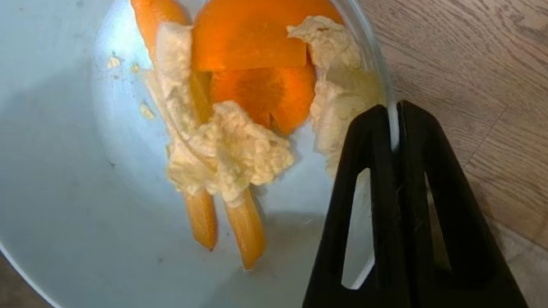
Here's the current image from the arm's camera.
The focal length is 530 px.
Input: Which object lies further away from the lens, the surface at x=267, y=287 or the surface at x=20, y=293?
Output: Measured from the camera, the farther of the surface at x=267, y=287 and the surface at x=20, y=293 is the surface at x=20, y=293.
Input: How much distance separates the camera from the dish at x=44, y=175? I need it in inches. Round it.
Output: The distance from the camera to the dish at x=44, y=175 is 6 inches.
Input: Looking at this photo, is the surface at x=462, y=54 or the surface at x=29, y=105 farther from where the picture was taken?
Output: Comparing the surface at x=29, y=105 and the surface at x=462, y=54, the more distant object is the surface at x=462, y=54.
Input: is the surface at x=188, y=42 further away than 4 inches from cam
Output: yes
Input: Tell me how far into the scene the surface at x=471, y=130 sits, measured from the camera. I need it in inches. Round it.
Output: Along the camera's viewing axis, the surface at x=471, y=130 is 25 inches out.
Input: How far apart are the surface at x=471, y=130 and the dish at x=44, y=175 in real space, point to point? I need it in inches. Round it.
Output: The Euclidean distance from the surface at x=471, y=130 to the dish at x=44, y=175 measures 23 inches.
